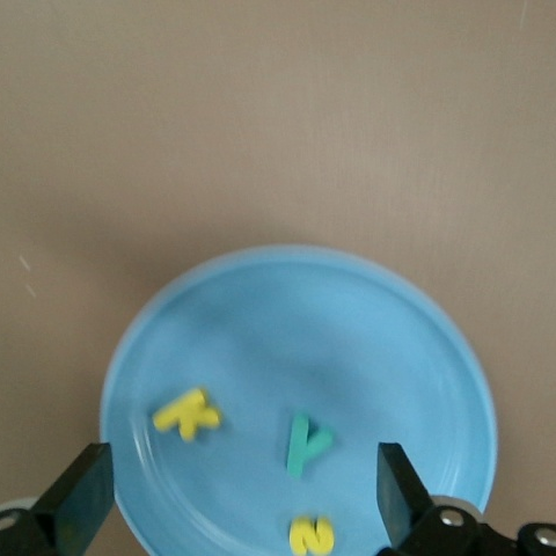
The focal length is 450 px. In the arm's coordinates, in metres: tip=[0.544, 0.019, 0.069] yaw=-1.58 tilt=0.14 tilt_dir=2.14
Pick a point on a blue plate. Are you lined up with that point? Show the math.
Blue plate: pixel (285, 330)
Where the gripper would land: (272, 375)
Gap right in the image: about 0.007 m
Gap up in the image: about 0.024 m
Image right, in the arm's axes = (cos(yaw), sin(yaw)) = (cos(-1.58), sin(-1.58)) = (-0.009, -1.000)
Image up, in the arm's axes = (-sin(yaw), cos(yaw)) = (1.000, -0.009)
Move = gap right * image right + gap up * image up = 0.007 * (-0.009, -1.000) + 0.024 * (1.000, -0.009) = (0.024, -0.007) m
Target = tip + move = (0.544, 0.019) + (0.024, -0.007) = (0.568, 0.012) m
Distance to move = sqrt(0.024^2 + (-0.007)^2) = 0.025 m
Lined up (within 0.02 m)? 0.025 >= 0.02, so no
